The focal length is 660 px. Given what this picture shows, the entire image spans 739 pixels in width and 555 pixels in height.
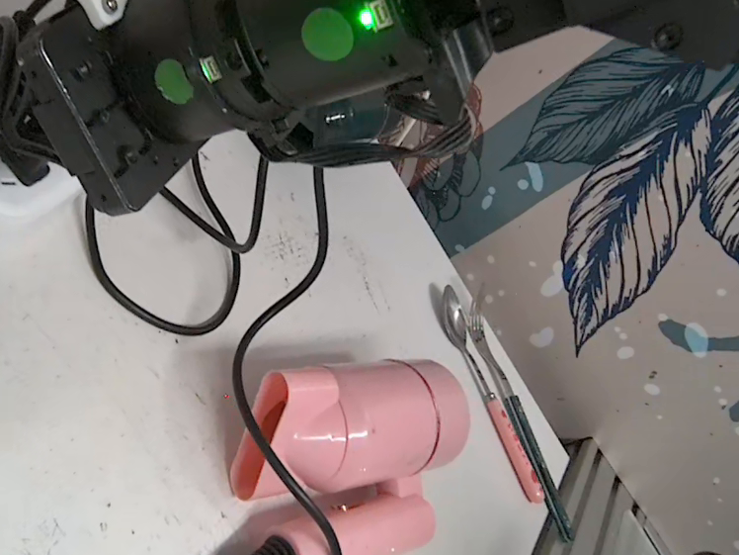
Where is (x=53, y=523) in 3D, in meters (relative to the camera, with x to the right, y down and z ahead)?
(-0.136, 0.099, 0.270)

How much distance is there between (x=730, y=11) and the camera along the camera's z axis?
0.166 metres

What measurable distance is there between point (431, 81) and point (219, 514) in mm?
241

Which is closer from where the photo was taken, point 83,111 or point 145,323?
point 83,111

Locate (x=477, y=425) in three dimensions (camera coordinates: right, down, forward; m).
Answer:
(0.082, 0.113, 0.589)

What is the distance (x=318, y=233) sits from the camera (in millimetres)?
529

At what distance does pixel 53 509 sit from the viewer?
0.272m

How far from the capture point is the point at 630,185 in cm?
66.5

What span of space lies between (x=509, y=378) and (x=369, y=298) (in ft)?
0.638

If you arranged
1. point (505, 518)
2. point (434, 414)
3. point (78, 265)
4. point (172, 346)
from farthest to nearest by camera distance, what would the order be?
point (505, 518) → point (434, 414) → point (172, 346) → point (78, 265)

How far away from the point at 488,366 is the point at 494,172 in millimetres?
191

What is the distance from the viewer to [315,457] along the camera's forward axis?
0.353m

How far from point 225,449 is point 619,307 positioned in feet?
1.526

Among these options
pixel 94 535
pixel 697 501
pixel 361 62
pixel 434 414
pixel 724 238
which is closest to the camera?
pixel 361 62

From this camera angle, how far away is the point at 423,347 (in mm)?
580

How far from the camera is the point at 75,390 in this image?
0.998ft

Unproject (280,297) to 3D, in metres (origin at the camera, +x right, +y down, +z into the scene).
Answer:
(-0.065, 0.012, 0.460)

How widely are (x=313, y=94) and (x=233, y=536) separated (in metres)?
0.233

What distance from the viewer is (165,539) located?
0.312 m

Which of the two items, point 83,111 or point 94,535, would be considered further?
point 94,535

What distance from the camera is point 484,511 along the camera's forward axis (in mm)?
539

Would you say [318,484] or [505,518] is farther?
[505,518]

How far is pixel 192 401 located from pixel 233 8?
225 millimetres
